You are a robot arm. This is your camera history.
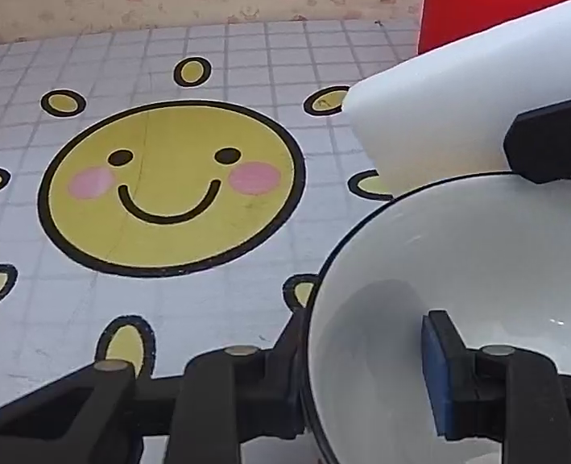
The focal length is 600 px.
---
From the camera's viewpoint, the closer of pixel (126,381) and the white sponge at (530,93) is pixel (126,381).
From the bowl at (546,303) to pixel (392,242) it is 5 centimeters.
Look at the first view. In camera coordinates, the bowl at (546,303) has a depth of 15 centimeters.
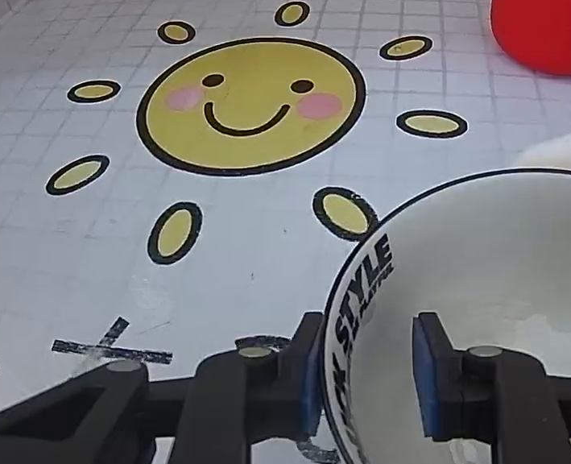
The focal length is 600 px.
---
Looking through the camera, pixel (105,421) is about 8 centimeters away.
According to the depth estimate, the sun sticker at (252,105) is 30 centimeters from the camera.
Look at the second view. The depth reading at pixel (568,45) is 27 centimeters.
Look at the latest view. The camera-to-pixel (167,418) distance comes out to 9 centimeters.
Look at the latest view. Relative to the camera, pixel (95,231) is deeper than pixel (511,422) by 18 centimeters.
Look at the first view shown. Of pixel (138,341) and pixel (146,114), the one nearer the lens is pixel (138,341).
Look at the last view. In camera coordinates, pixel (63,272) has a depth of 24 centimeters.
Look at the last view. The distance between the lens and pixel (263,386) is 10 centimeters.
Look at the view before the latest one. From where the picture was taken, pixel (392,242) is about 14 centimeters away.
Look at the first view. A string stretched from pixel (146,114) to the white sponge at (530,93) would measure 21 centimeters.
